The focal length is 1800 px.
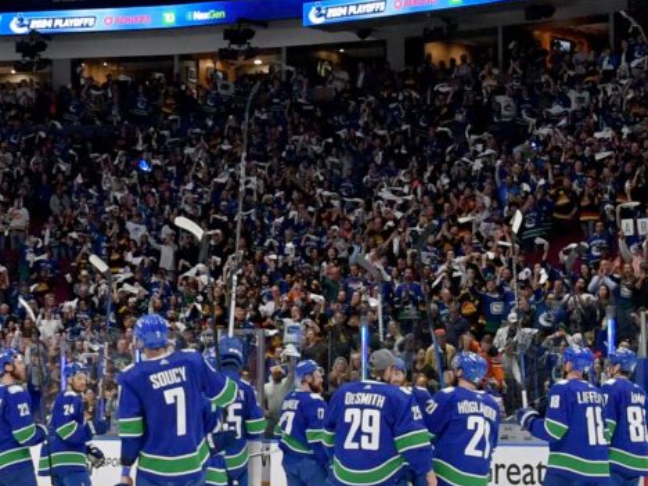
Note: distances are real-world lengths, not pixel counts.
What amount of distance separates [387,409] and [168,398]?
1.88m

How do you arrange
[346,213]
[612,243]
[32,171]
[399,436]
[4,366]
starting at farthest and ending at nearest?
[32,171], [346,213], [612,243], [4,366], [399,436]

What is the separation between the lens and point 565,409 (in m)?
13.3

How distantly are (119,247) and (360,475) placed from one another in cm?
2180

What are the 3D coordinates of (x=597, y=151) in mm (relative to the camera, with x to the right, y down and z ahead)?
(4451, -1489, 29715)

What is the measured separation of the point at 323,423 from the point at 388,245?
15.6 metres

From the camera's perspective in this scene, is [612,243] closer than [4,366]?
No

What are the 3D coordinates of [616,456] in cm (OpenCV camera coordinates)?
(216, 158, 1344)

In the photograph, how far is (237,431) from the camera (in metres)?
14.1

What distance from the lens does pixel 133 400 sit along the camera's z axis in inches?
426

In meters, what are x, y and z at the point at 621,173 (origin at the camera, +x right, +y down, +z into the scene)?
(4.64, -1.08, 28.55)

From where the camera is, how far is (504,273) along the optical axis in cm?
2559

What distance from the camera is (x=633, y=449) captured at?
13.5 m

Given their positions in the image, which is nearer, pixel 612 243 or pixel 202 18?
pixel 612 243

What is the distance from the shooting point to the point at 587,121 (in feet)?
102

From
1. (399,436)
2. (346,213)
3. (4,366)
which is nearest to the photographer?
(399,436)

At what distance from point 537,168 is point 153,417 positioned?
20201mm

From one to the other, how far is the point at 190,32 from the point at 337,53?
145 inches

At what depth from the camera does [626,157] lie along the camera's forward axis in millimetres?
28858

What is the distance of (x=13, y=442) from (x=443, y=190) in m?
17.0

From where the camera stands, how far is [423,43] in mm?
41551

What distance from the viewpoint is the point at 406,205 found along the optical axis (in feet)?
102

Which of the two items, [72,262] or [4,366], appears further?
[72,262]
